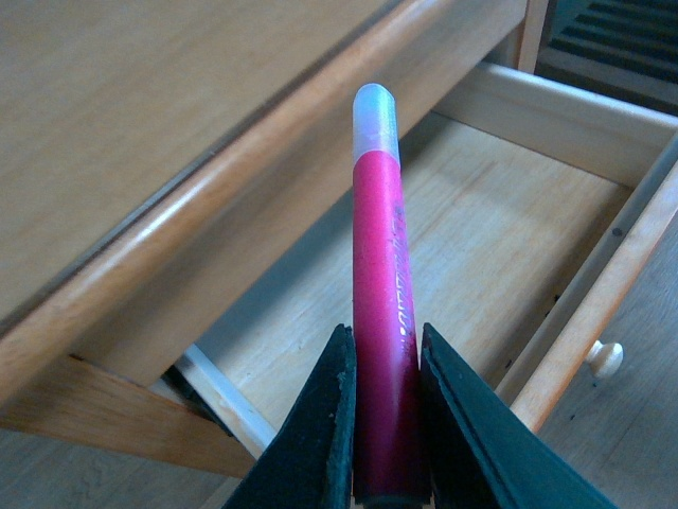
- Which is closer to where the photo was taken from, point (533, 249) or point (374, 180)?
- point (374, 180)
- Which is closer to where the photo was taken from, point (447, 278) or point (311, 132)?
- point (311, 132)
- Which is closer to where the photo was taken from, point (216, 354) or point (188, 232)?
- point (188, 232)
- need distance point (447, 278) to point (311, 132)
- 18.7 cm
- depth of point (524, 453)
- 6.2 cm
